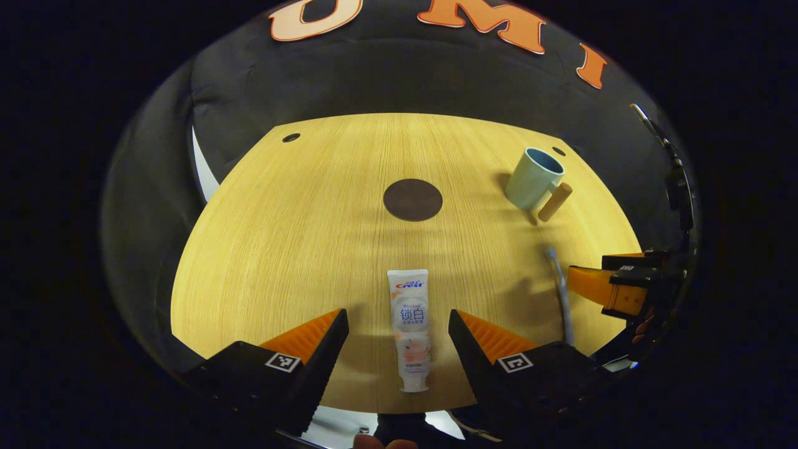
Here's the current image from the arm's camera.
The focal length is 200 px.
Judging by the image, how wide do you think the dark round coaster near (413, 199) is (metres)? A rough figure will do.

0.10 metres.

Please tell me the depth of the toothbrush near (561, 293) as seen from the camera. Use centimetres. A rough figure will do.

22 centimetres.

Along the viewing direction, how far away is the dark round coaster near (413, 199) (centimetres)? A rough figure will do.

32 centimetres.

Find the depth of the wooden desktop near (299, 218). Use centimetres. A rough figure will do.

30 centimetres.

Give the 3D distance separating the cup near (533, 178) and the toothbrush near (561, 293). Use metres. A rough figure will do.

0.21 metres.

